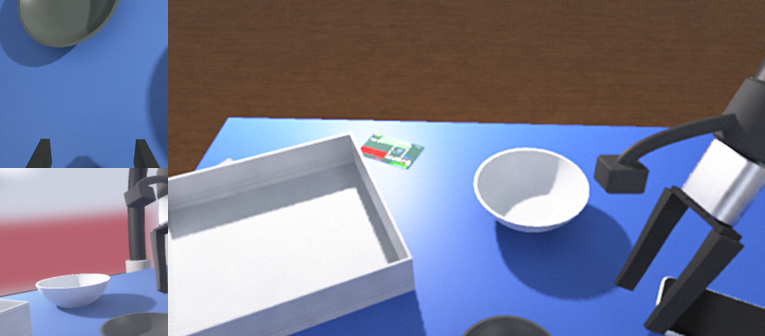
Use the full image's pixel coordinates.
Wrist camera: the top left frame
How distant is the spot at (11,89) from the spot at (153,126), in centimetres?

15.2

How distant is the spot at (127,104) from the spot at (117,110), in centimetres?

1.1

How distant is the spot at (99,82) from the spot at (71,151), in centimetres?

7.1

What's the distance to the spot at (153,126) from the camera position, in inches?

6.0

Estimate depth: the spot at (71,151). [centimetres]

17.2

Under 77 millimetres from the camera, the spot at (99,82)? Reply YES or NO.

NO

